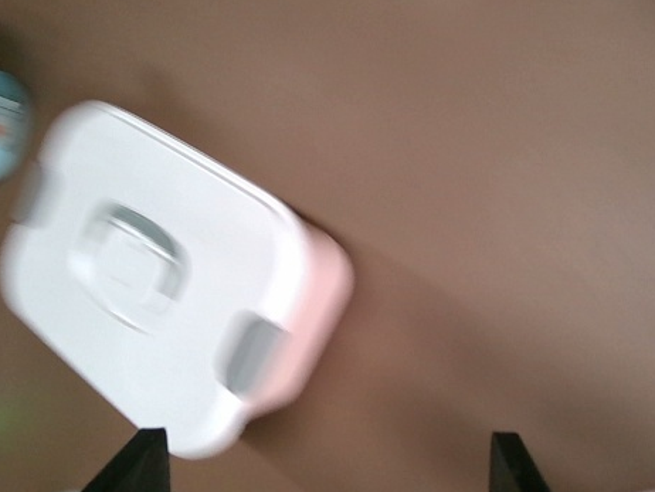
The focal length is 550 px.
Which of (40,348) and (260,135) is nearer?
(260,135)

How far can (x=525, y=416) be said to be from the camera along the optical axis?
47.8 centimetres

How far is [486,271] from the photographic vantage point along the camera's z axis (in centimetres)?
50.7

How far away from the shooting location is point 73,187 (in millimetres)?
557

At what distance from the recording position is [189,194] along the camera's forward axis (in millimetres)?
486

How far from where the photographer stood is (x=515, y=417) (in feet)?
1.582

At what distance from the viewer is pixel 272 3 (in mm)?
661

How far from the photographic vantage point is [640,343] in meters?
0.438

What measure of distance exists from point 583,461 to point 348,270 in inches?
11.09

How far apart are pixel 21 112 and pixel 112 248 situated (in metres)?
0.484

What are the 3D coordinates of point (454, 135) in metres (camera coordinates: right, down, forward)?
(0.126, -0.110, 0.535)

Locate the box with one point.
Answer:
[158,278]

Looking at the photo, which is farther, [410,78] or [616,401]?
[410,78]

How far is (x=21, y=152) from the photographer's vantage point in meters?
0.863

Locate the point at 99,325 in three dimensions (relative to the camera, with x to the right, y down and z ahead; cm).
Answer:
(-20.9, 7.3, 52.4)

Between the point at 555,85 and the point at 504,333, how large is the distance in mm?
235

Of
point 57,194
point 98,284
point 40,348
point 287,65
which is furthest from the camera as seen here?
point 40,348

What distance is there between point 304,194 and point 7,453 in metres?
0.588
